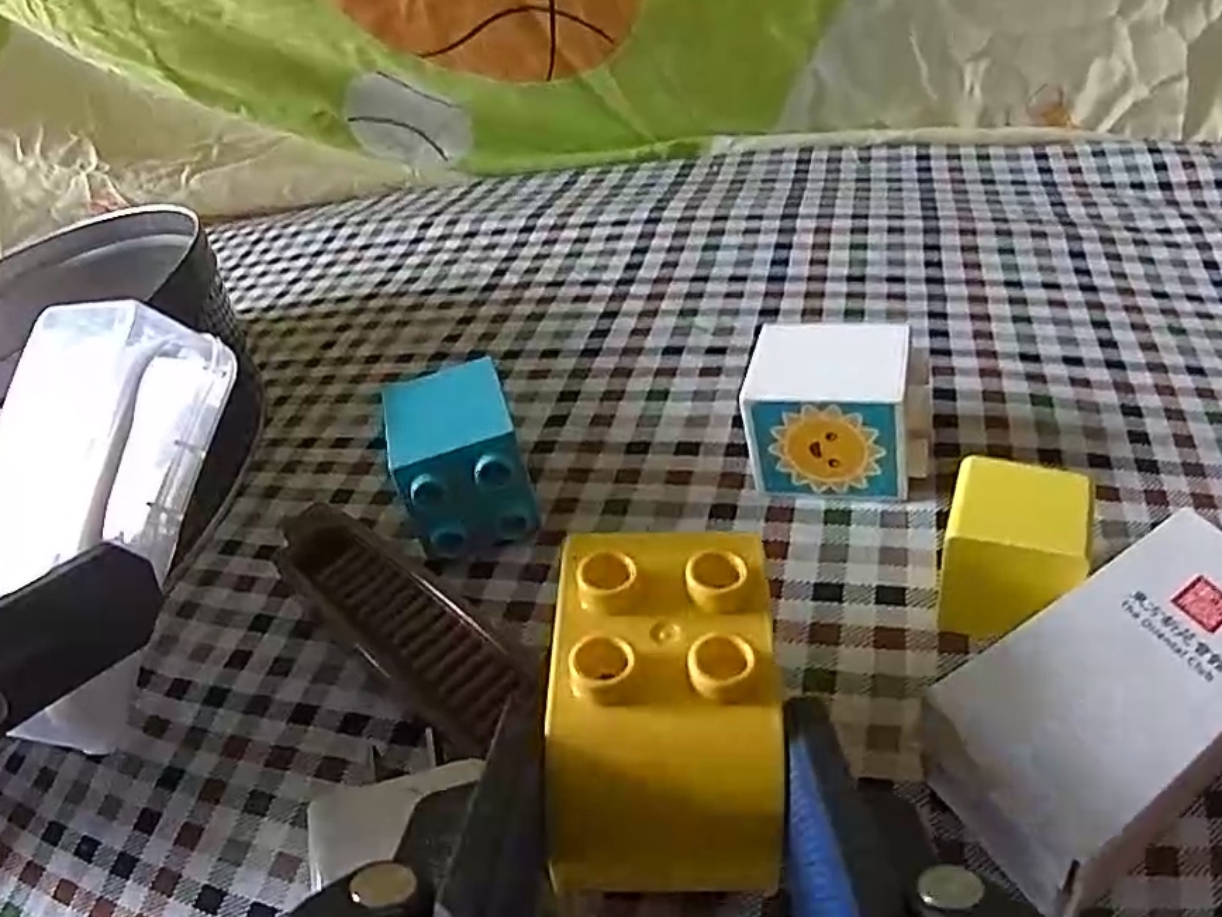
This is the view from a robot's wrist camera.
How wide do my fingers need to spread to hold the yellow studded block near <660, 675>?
approximately 1.2 inches

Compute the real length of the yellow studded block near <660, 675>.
approximately 2.0 inches

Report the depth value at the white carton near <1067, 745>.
approximately 4.8 inches

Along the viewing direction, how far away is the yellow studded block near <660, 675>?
approximately 4.5 inches

